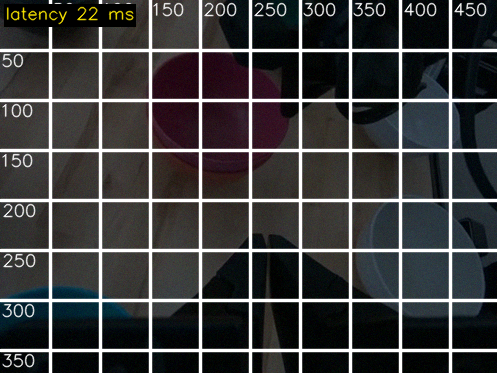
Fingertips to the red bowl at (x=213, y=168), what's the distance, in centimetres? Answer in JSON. {"answer_cm": 22.4}
